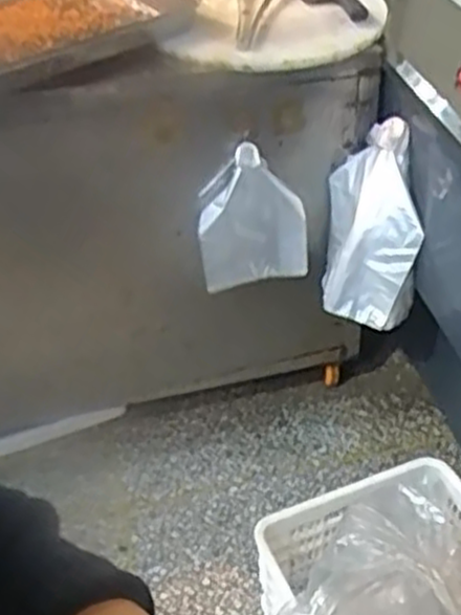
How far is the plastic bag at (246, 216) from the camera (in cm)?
147.4
